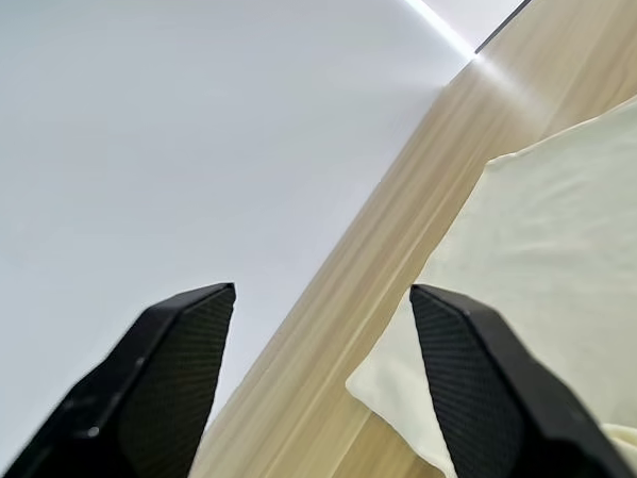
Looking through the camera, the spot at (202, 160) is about 26.4 inches away.
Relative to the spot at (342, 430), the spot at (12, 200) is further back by 11.3 inches.
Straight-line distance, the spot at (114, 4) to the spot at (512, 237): 32.4 inches.
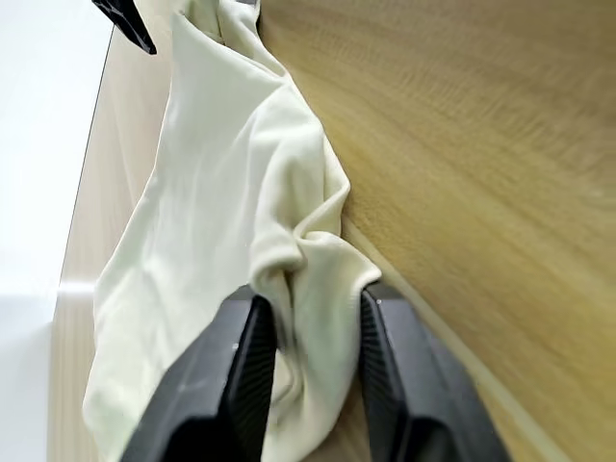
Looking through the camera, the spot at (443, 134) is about 3.4 inches away.
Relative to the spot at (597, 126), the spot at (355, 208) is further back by 1.4 inches.
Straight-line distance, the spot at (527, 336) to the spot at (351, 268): 1.8 inches.
